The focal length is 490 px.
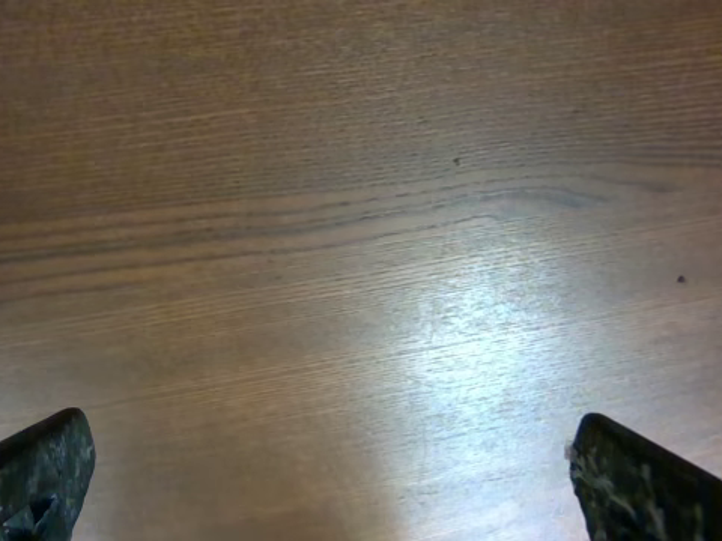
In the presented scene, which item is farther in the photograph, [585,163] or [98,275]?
[585,163]

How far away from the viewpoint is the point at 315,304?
0.838ft

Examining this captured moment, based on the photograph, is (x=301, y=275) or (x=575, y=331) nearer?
(x=301, y=275)

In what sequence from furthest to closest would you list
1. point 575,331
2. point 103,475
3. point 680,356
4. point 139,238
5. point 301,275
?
point 680,356 > point 575,331 > point 103,475 > point 301,275 > point 139,238

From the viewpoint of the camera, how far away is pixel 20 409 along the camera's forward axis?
24.2 cm

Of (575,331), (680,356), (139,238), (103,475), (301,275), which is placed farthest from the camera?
(680,356)

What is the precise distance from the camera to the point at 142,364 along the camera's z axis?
0.247 metres

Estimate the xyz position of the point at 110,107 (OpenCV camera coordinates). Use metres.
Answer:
(-0.104, -0.068, 0.195)

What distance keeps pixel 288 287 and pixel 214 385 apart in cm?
7.1

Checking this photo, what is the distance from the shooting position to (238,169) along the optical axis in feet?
0.713

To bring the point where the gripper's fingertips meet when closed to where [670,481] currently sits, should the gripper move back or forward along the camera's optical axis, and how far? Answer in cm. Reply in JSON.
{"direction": "back", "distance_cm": 2.2}

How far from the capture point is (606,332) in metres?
0.310

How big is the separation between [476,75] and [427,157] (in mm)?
42

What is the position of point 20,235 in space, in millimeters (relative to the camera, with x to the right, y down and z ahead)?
(-152, -16, 207)

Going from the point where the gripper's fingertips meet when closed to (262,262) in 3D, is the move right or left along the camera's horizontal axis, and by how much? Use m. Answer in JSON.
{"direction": "left", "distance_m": 0.043}

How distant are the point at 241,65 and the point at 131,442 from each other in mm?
210

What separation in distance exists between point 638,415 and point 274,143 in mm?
311

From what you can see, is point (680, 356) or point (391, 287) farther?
point (680, 356)

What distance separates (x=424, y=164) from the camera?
0.779ft

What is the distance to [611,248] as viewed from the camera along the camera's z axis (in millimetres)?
284

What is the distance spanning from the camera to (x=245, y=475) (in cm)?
29.5

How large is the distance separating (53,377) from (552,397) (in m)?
0.295

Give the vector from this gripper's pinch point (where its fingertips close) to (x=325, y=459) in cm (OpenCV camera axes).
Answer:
(-1.6, 8.3, 20.8)

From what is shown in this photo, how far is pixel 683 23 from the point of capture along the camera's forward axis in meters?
0.238

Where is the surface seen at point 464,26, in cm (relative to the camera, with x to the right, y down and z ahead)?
(4.5, -10.7, 21.5)

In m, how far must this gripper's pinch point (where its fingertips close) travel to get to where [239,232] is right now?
0.154

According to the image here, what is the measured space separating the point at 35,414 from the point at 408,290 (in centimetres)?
20.8
